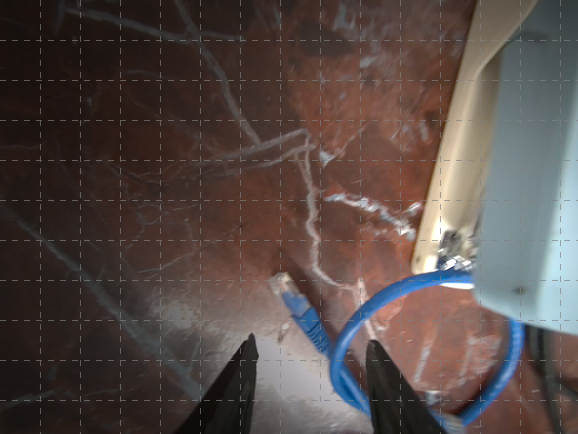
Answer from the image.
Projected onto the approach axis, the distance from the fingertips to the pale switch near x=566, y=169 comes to 11 millimetres.
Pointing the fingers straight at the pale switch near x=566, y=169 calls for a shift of 80 millimetres right and 66 millimetres up.
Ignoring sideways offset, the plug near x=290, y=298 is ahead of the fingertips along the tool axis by 31 millimetres.
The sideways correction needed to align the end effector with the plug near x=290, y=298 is 9 millimetres left.
